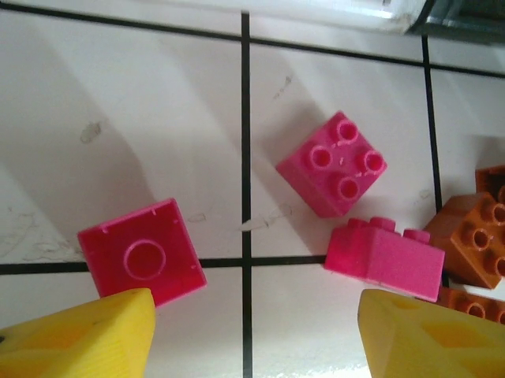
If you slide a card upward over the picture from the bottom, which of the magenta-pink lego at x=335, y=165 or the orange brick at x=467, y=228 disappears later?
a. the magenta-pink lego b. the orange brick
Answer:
a
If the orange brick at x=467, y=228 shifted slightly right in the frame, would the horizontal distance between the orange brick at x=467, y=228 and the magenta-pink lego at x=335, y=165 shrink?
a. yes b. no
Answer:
b
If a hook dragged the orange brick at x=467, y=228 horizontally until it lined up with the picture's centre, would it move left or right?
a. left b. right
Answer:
a
